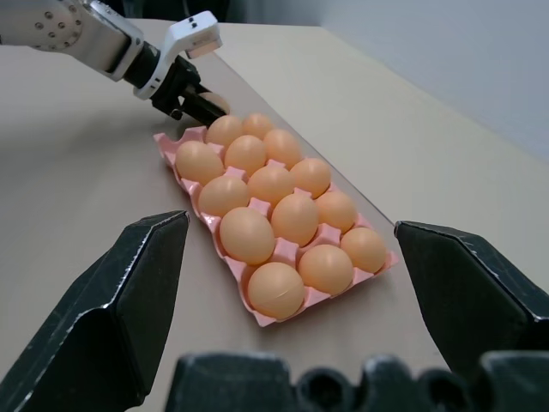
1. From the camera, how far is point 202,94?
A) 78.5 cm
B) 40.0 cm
B)
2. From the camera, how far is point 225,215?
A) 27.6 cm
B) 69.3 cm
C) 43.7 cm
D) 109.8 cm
A)
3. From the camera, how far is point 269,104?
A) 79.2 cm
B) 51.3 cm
B)
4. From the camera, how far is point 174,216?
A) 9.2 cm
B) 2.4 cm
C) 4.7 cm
A)
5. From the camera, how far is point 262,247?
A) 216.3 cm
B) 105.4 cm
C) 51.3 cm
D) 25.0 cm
D)
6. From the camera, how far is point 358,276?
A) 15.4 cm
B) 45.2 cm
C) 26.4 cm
C)
